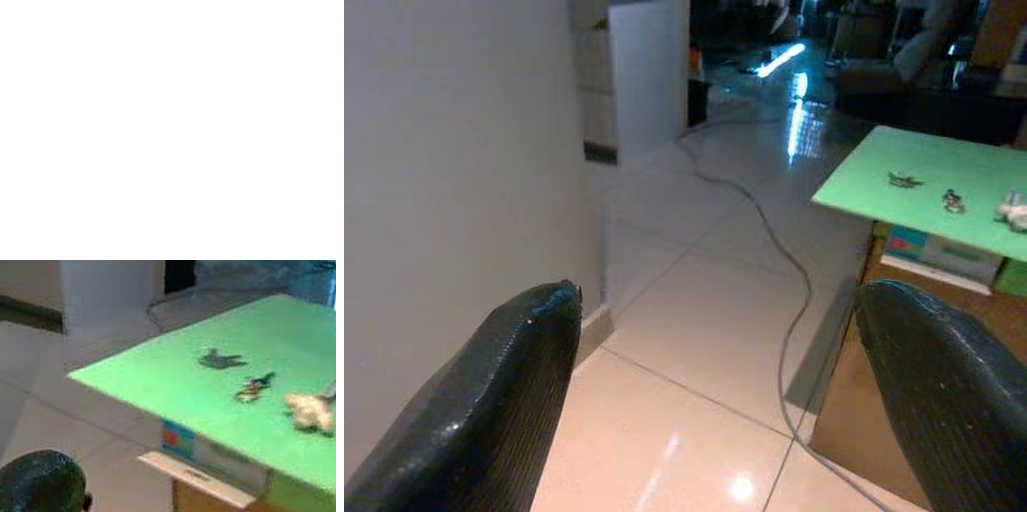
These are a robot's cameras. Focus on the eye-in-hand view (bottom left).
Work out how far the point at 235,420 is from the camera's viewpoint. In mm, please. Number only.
465
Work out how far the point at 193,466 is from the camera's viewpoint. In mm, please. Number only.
452
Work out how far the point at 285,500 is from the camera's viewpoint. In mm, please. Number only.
401
